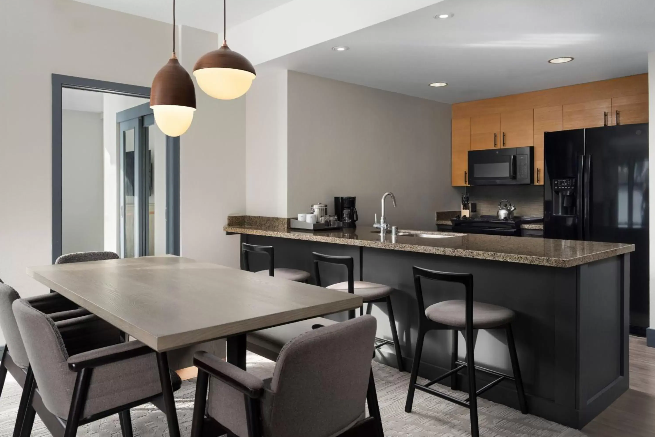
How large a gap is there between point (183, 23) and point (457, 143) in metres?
3.32

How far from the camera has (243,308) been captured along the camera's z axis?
172 cm

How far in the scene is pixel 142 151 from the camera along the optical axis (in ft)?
16.8

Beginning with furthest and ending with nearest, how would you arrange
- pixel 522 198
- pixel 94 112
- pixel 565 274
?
pixel 94 112 > pixel 522 198 > pixel 565 274

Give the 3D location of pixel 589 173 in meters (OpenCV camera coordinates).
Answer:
(2.23, -0.39, 4.15)

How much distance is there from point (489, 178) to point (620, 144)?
1.52m

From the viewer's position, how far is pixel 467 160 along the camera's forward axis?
5677mm

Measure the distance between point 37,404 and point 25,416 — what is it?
0.45 ft

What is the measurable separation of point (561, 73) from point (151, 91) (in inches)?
142

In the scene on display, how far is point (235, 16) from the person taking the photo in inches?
160

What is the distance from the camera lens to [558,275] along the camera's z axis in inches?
96.9

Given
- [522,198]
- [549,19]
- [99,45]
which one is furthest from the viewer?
[522,198]

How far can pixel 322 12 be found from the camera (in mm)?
3460

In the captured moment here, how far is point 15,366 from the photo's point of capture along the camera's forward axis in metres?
2.13

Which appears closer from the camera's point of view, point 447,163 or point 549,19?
point 549,19

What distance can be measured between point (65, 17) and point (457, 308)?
3495mm

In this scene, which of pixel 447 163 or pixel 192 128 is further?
pixel 447 163

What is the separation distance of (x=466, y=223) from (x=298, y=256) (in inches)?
86.9

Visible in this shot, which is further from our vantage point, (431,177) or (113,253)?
(431,177)

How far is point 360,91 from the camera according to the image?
4.80 meters

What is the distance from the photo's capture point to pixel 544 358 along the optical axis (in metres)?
2.54

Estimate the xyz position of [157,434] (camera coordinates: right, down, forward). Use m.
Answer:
(-0.83, 1.05, 2.37)

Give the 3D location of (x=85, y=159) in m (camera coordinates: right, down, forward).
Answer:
(-3.90, -0.94, 7.82)
